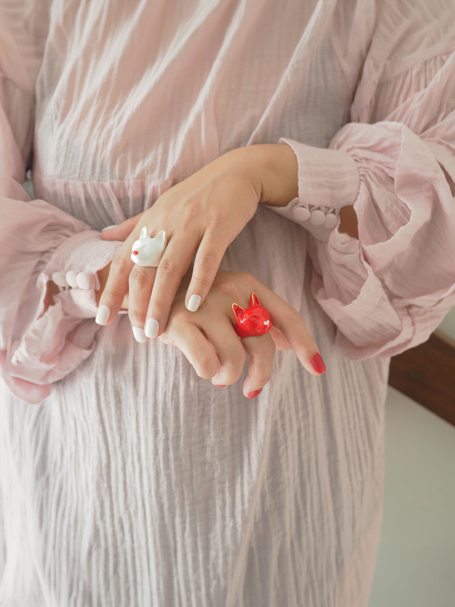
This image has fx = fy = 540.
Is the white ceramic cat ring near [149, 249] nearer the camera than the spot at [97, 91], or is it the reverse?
white ceramic cat ring near [149, 249]
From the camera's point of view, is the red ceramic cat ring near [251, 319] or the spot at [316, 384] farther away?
spot at [316, 384]
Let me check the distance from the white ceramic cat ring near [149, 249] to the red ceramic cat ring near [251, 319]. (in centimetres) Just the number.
9
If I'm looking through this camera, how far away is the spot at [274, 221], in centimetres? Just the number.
48
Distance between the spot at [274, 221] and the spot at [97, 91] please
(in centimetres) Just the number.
20
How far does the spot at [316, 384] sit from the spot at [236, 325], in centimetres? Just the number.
15
